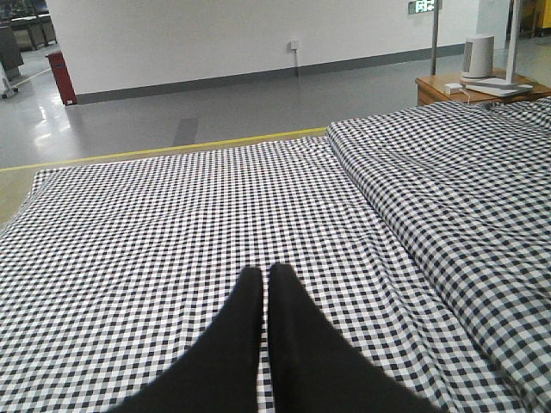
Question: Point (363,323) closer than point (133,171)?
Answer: yes

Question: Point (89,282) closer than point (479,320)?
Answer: no

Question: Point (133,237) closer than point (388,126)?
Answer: yes

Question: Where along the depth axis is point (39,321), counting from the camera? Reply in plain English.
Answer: It's 0.804 metres away.

